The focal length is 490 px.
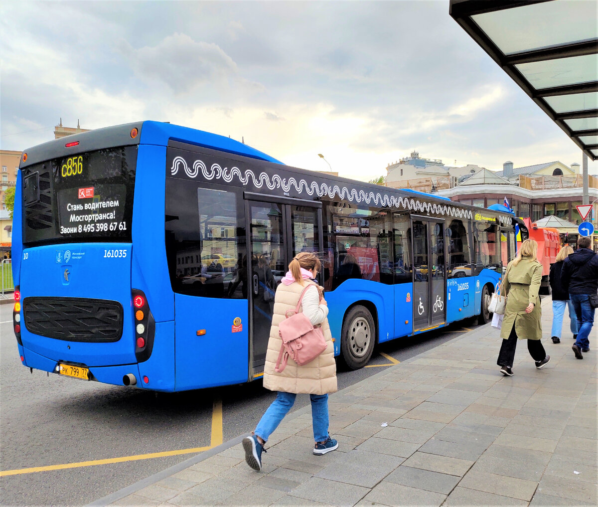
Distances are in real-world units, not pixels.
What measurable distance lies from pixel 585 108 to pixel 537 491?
5625mm

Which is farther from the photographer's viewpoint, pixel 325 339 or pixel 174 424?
pixel 174 424

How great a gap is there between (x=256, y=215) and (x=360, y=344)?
2996 mm

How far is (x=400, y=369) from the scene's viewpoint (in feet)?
23.4

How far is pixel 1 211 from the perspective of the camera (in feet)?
238

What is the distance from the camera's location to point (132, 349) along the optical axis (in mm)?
4797

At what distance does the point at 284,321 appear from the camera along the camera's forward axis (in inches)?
151

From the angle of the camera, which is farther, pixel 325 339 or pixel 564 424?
pixel 564 424

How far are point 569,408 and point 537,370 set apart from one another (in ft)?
6.15

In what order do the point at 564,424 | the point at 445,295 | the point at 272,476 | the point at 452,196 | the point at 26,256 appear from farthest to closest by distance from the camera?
the point at 452,196, the point at 445,295, the point at 26,256, the point at 564,424, the point at 272,476

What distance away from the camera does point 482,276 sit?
39.7ft

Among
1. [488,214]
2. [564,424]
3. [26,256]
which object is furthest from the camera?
[488,214]

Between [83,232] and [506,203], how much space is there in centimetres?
1695

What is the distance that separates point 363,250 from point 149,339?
4.05 meters

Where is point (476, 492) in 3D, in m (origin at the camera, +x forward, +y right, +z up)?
(3.32, 1.19, -1.60)

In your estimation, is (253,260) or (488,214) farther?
(488,214)

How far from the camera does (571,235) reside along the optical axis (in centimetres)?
4519

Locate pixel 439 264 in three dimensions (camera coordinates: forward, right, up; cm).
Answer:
(1016, 289, -24)

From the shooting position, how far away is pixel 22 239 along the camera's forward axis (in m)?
6.01

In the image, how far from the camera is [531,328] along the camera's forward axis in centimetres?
660

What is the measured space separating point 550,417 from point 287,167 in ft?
13.6

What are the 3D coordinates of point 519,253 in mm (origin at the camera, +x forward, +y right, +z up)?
(6730, 2996, -7)

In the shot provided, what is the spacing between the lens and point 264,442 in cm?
377
